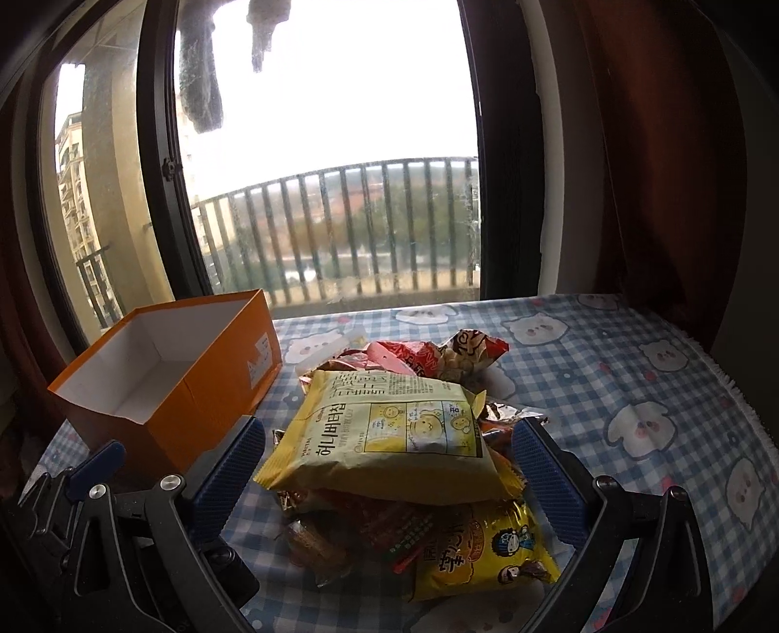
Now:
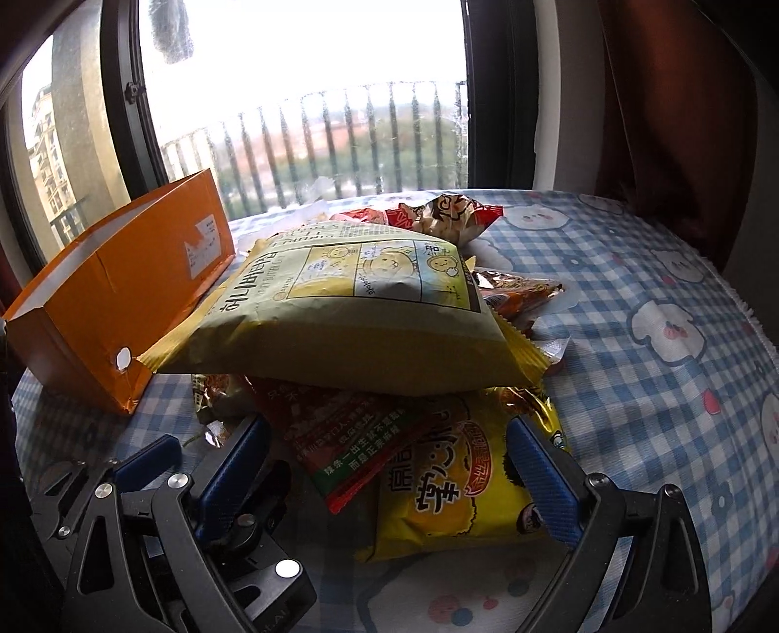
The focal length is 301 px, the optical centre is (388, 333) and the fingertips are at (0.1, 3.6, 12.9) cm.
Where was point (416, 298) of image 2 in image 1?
[443, 452]
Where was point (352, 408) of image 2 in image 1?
[403, 512]
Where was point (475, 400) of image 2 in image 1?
[476, 507]
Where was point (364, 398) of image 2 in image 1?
[410, 506]
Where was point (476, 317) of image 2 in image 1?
[479, 461]
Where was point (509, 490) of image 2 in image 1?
[493, 558]
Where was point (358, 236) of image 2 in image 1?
[402, 395]
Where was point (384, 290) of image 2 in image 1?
[424, 448]
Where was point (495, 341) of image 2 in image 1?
[491, 474]
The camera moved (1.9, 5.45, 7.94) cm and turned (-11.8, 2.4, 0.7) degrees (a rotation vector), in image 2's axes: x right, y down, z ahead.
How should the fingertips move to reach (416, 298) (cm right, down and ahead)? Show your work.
Same point in image 1: (443, 452)
Lens distortion: too large to triangulate
Depth ≈ 11.5 cm
Right of the camera = (x − centre x) × depth ÷ focal length = (416 − 388) × 11.5 ÷ 301 = 1.1 cm
Down from the camera = (y − centre y) × depth ÷ focal length = (298 − 333) × 11.5 ÷ 301 = -1.3 cm
From the fingertips = (right, down, depth) − fingertips = (1.1, -1.3, 11.5) − (0.1, 3.6, 12.9) = (1.0, -4.9, -1.4) cm
If I closed now, would that point be between the fingertips? no
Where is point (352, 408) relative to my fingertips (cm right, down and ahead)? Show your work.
Same point in image 1: (403, 512)
Lens distortion: too large to triangulate
Depth ≈ 12.3 cm
Right of the camera = (x − centre x) × depth ÷ focal length = (352 − 388) × 12.3 ÷ 301 = -1.5 cm
Down from the camera = (y − centre y) × depth ÷ focal length = (408 − 333) × 12.3 ÷ 301 = 3.1 cm
From the fingertips = (right, down, depth) − fingertips = (-1.5, 3.1, 12.3) − (0.1, 3.6, 12.9) = (-1.6, -0.5, -0.6) cm
If I closed now, would that point be between the fingertips? yes
